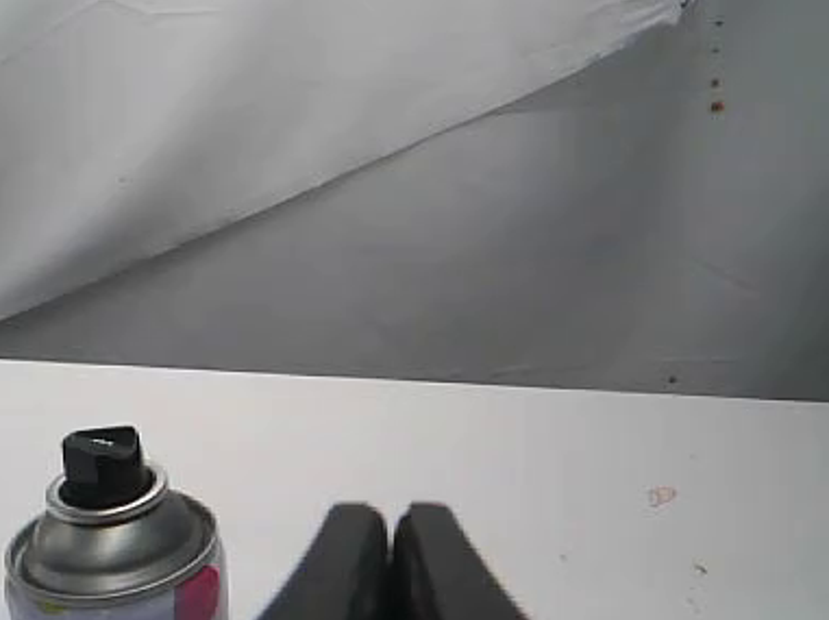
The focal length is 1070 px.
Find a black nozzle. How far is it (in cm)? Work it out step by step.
Pixel: (103, 462)
Edges: (64, 467), (146, 467)
Size in the image = 146 − 64 = 82 px
True size ≈ 2.2 cm
Depth = focal length × true size / size in the image = 1070 × 2.2 / 82 = 28.7 cm
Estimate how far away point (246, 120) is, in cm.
98.1
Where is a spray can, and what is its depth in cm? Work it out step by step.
Pixel: (118, 575)
Edges: (11, 616), (225, 577)
Size in the image = √((225 − 11)² + (616 − 577)²) = 218 px
True size ≈ 5.8 cm
Depth = focal length × true size / size in the image = 1070 × 5.8 / 218 = 28.5 cm
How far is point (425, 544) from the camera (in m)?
0.116
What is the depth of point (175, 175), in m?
1.010
